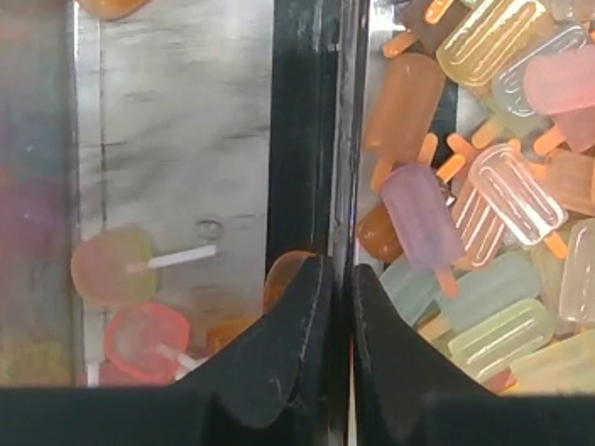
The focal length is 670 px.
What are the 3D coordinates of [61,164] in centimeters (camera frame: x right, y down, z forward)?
(-6.7, -1.7, 19.5)

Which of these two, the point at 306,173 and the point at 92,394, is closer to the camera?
the point at 92,394

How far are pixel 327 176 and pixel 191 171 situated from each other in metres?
0.040

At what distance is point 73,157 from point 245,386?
0.442 feet

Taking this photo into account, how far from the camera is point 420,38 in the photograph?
0.564ft

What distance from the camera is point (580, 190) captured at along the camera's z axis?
177 millimetres

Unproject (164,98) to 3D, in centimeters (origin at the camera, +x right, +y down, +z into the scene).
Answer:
(-3.8, -3.6, 19.3)

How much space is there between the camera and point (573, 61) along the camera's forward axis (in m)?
0.170

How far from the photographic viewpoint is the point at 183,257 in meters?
0.197

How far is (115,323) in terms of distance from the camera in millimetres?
200

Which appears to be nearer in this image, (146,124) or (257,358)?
(257,358)

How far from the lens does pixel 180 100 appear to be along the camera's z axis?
19.2 cm

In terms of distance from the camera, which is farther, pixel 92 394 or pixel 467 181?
pixel 467 181

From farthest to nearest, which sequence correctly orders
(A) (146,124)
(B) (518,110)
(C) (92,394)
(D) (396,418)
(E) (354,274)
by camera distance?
(A) (146,124) > (B) (518,110) > (E) (354,274) > (D) (396,418) > (C) (92,394)

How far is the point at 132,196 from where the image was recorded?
199mm

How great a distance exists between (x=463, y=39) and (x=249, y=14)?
5.9 cm

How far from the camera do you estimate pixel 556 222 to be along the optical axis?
0.178m

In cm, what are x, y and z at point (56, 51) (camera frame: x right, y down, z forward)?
(-6.8, -4.9, 19.0)

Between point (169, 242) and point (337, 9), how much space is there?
0.270ft

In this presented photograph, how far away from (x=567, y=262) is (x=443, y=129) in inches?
2.02

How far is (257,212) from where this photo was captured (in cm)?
19.1

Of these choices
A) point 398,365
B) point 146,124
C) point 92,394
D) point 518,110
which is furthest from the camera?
point 146,124

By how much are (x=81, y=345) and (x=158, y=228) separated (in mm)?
42
